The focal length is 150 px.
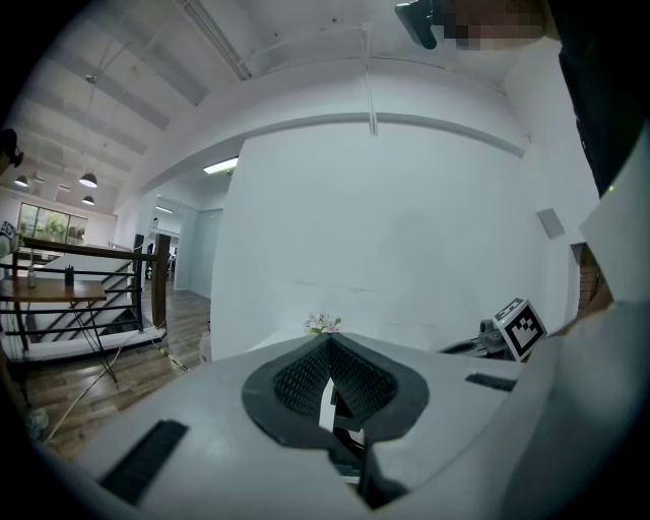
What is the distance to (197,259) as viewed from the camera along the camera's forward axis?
3.670 metres

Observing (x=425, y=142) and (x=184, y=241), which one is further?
(x=184, y=241)

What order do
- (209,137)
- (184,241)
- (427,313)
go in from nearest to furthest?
(427,313), (209,137), (184,241)

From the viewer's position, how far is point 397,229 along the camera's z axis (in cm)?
73.5

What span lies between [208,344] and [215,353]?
0.650 feet

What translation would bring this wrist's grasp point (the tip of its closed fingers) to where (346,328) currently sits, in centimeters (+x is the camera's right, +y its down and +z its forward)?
(9.8, 30.4, 62.8)

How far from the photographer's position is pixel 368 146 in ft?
2.662

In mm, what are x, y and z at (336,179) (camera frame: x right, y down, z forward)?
(62, -462, 830)

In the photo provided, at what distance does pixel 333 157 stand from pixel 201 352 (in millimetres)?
1860

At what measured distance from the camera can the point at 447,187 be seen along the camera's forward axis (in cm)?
69.2

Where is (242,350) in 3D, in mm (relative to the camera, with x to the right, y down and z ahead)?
(-556, 614, 855)

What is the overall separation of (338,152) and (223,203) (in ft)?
12.791

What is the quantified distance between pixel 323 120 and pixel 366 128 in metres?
0.316

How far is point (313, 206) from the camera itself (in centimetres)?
84.2

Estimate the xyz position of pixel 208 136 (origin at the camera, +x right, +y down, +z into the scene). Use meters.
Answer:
(-1.279, -1.335, 1.158)

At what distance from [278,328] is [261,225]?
626 millimetres

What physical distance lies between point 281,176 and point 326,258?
0.625 meters

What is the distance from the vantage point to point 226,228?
971mm

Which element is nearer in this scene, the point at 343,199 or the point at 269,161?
the point at 343,199

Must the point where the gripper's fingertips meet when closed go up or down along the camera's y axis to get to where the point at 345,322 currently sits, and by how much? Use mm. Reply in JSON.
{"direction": "down", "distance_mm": 272}

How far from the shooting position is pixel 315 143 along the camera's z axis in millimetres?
890

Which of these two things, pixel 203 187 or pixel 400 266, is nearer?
pixel 400 266

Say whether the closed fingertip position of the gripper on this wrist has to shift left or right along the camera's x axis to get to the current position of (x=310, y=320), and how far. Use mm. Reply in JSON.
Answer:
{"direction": "left", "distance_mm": 77}

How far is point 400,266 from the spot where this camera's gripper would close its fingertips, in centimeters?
70.4

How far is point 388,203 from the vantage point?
0.756m

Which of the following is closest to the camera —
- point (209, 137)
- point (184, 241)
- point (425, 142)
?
point (425, 142)

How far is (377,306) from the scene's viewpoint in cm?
71.9
